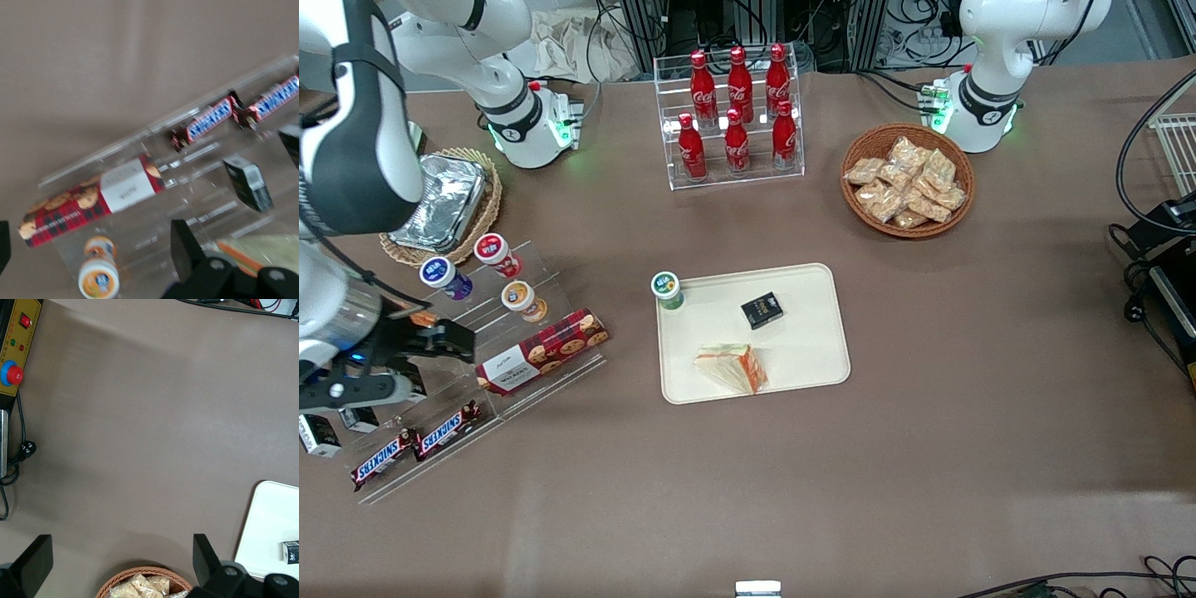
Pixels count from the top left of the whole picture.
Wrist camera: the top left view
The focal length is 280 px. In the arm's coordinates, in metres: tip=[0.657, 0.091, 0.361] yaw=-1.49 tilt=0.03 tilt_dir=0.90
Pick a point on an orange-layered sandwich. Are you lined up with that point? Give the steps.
Orange-layered sandwich: at (264, 250)
Spot straight below the gripper: (110, 135)
Error right in the picture: about 0.198 m
Error up in the picture: about -0.127 m
Picture right, in the arm's axes = (cos(yaw), sin(yaw)) = (cos(-1.49), sin(-1.49)) = (0.081, -0.997)
Picture up, in the arm's axes = (-sin(yaw), cos(yaw)) = (0.997, 0.081)
Move = error right * picture right + error up * picture up = 0.198 * (0.081, -0.997) + (-0.127) * (0.997, 0.081) = (-0.111, -0.208) m
Target = tip + move = (0.657, 0.091) + (-0.111, -0.208) = (0.546, -0.117) m
Distance to move = sqrt((-0.111)^2 + (-0.208)^2) = 0.236 m
Lined up (within 0.02 m)? 0.236 >= 0.02, so no
